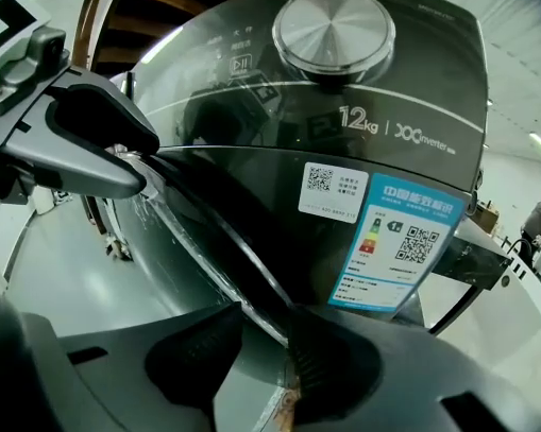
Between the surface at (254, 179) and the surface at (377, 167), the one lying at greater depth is the surface at (254, 179).
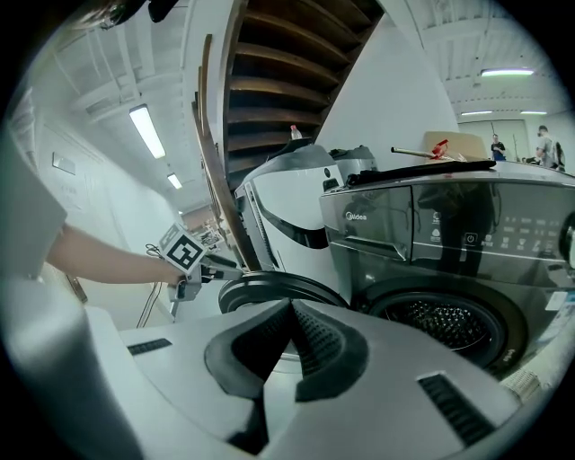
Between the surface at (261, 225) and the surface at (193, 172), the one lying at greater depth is the surface at (193, 172).
